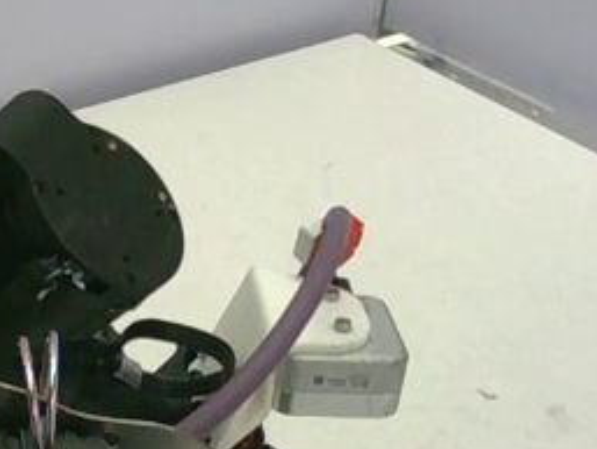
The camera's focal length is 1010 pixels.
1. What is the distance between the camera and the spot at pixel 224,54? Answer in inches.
Approximately 39.4 in.
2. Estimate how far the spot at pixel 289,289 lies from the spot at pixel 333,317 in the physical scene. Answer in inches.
That's roughly 0.8 in.
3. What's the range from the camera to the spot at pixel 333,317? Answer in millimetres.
The spot at pixel 333,317 sits about 331 mm away.
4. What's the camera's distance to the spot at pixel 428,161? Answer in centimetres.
Close to 84.7 cm.
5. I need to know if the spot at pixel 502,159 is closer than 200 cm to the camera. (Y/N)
Y
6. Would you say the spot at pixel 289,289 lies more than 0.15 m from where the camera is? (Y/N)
Y
